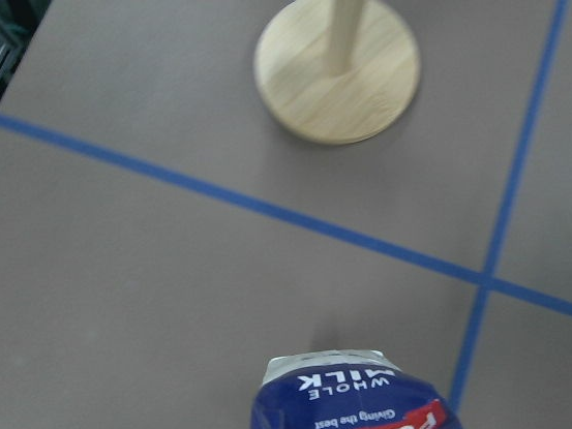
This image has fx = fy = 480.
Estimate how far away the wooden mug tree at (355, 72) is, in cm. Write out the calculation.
True size ≈ 13.0 cm
Edges: (256, 72), (419, 72)
Size in pixels = 419 - 256 = 163 px
Distance = focal length · true size / size in pixels = 480 · 13.0 / 163 = 38.3 cm
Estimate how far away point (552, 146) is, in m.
0.395
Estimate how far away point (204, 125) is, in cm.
37.6
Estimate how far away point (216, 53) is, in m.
0.387
